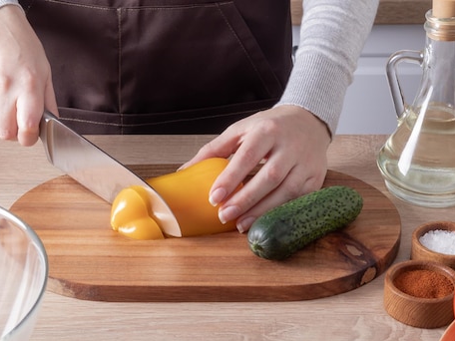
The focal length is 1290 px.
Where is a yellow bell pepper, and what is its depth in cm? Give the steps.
Location: (179, 200)
Edges: (111, 221), (240, 183)
Apparent span = sqrt((240 - 111)^2 + (221 - 183)^2) = 134 px
True span ≈ 13.8 cm
Distance from the camera = focal length * true span / apparent span = 1290 * 13.8 / 134 = 132.9 cm
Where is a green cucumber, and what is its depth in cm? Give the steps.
Location: (303, 221)
Edges: (249, 246), (360, 195)
Apparent span = sqrt((360 - 249)^2 + (246 - 195)^2) = 122 px
True span ≈ 12.0 cm
Distance from the camera = focal length * true span / apparent span = 1290 * 12.0 / 122 = 126.9 cm
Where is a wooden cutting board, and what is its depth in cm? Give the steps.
Location: (200, 255)
Edges: (11, 210), (391, 258)
Apparent span = sqrt((391 - 11)^2 + (258 - 210)^2) = 383 px
True span ≈ 37.6 cm
Distance from the camera = focal length * true span / apparent span = 1290 * 37.6 / 383 = 126.6 cm
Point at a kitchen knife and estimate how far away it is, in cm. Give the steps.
Location: (98, 169)
Edges: (39, 127), (181, 230)
Apparent span = sqrt((181 - 39)^2 + (230 - 127)^2) = 175 px
True span ≈ 18.4 cm
Distance from the camera = focal length * true span / apparent span = 1290 * 18.4 / 175 = 135.6 cm
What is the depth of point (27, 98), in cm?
133.2
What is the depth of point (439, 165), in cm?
132.6
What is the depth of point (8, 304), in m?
1.13
